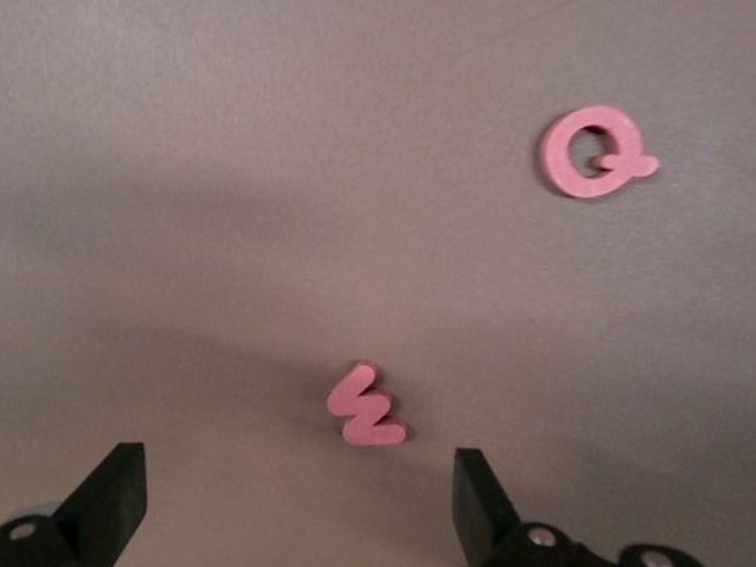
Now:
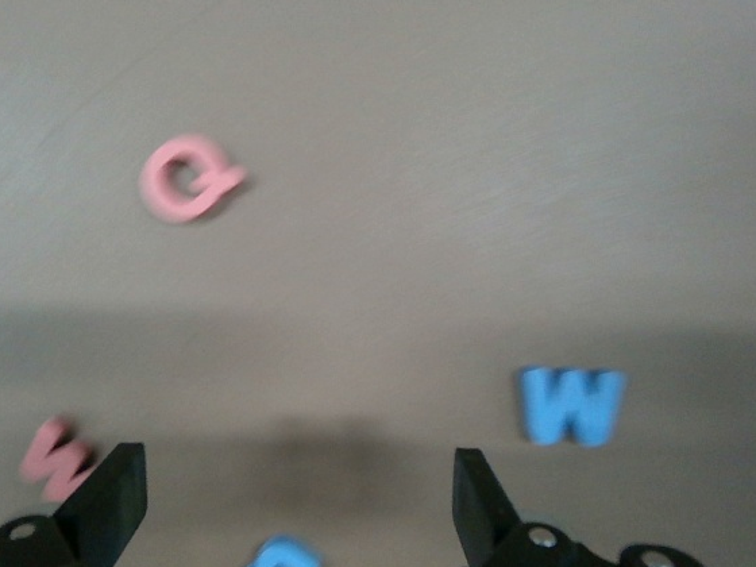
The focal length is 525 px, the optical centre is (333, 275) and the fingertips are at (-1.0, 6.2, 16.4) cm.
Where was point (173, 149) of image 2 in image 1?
[595, 117]
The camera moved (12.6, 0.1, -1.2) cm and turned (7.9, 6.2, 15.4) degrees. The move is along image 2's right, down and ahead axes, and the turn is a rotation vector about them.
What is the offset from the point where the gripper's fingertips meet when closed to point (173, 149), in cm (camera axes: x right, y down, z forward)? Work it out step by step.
In image 1: (595, 117)
Lens distortion: small
With the camera's turn undone = (595, 117) rotated by (-7.9, -6.2, -15.4) degrees = (483, 146)
Disparity in x = 483 − 173 = 310 px
Pixels from centre = 483 − 333 = 150 px
Depth = (focal length × move right − pixels from centre × move ahead) / disparity = (525 × 12.6 − 150 × (-1.2)) / 310 = (6615 − (-180)) / 310 = 6795 / 310 = 21.9 cm
Right of the camera = (x − centre x) × depth / focal length = (173 − 333) × 21.9 / 525 = -6.7 cm
Down from the camera = (y − centre y) × depth / focal length = (149 − 275) × 21.9 / 525 = -5.3 cm
From the fingertips = (right, down, depth) − fingertips = (-6.7, -5.3, 21.9) − (-1.0, 6.2, 16.4) = (-5.7, -11.5, 5.5) cm
Would the fingertips close on that exact spot? no
